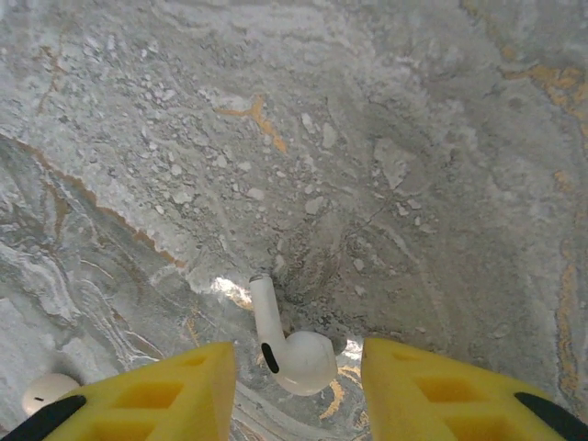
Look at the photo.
- Where along the depth axis is the spot at (333, 180), counting from the camera in metres? Roughly is fine. Just the number.
= 0.09
- please estimate depth for the spot at (173, 293)
Report lengths in metres. Roughly is fine. Just the number.
= 0.11
- Now find how far the spot at (231, 137) is from the spot at (333, 180). Report lengths in metres. Roughly is fine. Just the number.
= 0.03
- Say the depth of the spot at (61, 404). Report lengths in metres. Roughly is fine. Just the number.
= 0.06
- What is the depth value of the spot at (392, 290) in metres? Roughly is fine. Just the number.
= 0.09
- Determine whether the spot at (514, 220) is positioned at a distance of less than 0.04 m from the camera. Reply YES or NO.
= NO
- In this picture, how far from the camera is the spot at (156, 177) in metres? Roughly is fine. Just the number.
= 0.10
- So how far away from us is the spot at (231, 137) in this picture in metres? Roughly is fine. Just the number.
= 0.09
